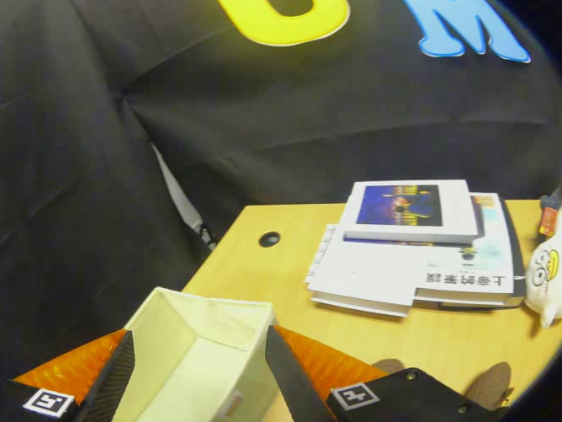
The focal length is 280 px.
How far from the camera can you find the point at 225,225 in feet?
3.50

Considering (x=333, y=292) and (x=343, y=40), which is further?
(x=343, y=40)

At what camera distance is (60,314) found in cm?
56.2

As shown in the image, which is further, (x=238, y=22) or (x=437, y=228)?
(x=238, y=22)

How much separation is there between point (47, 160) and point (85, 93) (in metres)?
0.28

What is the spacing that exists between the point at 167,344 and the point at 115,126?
76.1cm

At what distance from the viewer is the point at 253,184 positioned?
0.83 meters

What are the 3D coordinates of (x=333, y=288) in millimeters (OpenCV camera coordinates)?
(87, 133, 410)

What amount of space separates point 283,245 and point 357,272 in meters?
0.26

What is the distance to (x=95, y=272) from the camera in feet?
2.23

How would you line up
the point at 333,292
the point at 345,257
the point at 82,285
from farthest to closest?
the point at 82,285
the point at 345,257
the point at 333,292

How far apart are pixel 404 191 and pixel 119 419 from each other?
687 mm

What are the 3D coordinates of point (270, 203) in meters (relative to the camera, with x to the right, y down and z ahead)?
(-0.031, -0.027, 0.854)

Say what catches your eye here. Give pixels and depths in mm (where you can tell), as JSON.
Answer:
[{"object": "cream fabric storage box", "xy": [191, 390], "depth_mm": 348}, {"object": "wooden table", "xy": [443, 339]}]

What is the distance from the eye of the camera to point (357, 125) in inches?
23.84

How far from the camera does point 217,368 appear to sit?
0.38 metres

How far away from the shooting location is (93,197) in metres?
0.68

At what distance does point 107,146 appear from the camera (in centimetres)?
71.1
